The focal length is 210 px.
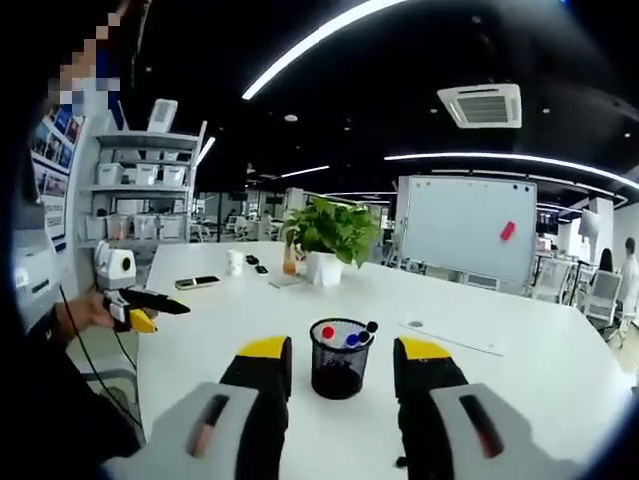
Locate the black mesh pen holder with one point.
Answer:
(337, 360)

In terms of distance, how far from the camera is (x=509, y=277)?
35.05 inches

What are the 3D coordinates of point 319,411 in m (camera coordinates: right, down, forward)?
(-0.021, 0.224, 0.217)

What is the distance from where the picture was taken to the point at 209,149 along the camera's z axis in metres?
4.002

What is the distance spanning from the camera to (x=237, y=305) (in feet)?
1.719

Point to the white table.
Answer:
(559, 360)

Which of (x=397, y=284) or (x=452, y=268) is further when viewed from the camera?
(x=452, y=268)

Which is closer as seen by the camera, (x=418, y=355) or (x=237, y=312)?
(x=418, y=355)

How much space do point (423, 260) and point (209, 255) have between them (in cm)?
137.5

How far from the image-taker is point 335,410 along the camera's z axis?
0.725 feet

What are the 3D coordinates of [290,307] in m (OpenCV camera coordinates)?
(-0.124, 0.175, 0.561)

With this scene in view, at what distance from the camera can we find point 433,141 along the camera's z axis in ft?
10.095

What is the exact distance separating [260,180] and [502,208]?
5.675 m

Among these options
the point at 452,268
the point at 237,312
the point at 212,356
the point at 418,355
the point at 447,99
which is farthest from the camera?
the point at 447,99

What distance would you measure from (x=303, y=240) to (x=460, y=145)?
364.9 centimetres

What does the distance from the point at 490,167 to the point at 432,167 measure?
1466 mm

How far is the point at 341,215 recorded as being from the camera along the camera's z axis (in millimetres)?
754

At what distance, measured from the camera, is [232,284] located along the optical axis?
68.6cm

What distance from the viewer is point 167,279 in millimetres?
600
